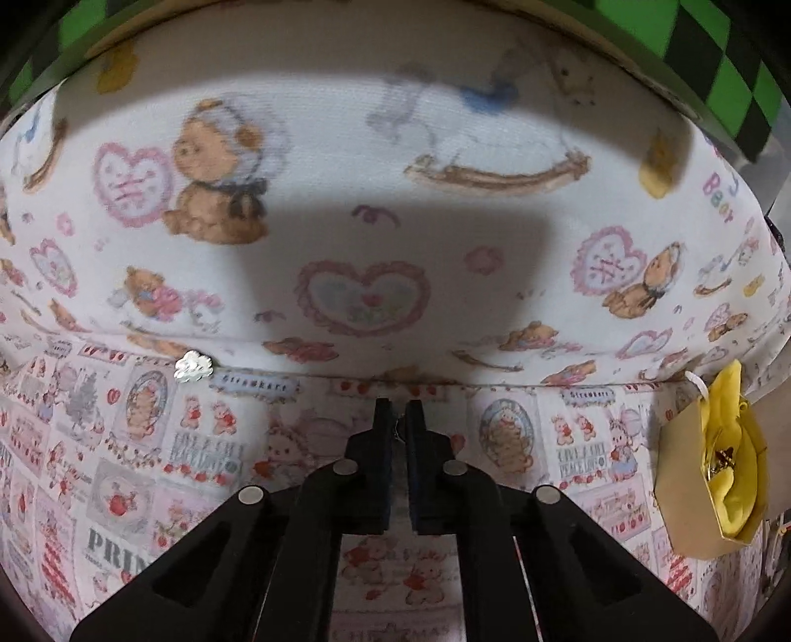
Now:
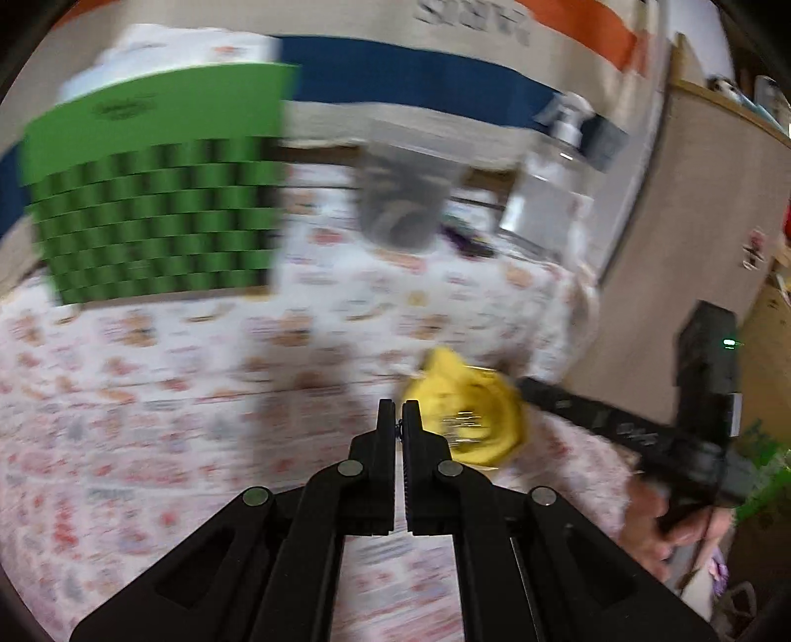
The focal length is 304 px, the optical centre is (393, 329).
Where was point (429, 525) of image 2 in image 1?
on the gripper
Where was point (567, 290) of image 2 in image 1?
out of view
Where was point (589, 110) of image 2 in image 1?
out of view
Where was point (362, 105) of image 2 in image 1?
out of view
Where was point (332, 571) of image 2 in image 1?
on the gripper
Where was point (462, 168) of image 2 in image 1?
out of view
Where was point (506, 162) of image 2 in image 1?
out of view
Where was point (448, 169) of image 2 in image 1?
out of view
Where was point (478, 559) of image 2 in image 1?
on the gripper
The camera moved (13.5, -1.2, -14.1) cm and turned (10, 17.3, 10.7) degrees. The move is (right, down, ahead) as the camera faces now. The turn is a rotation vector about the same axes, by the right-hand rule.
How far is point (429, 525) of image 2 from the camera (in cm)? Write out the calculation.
In image 1: it moves with the camera, so can't triangulate
Depth by eye ~ 6.5 cm
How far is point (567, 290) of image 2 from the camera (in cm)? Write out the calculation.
In image 1: out of view, so can't triangulate
Depth by eye ~ 33.5 cm
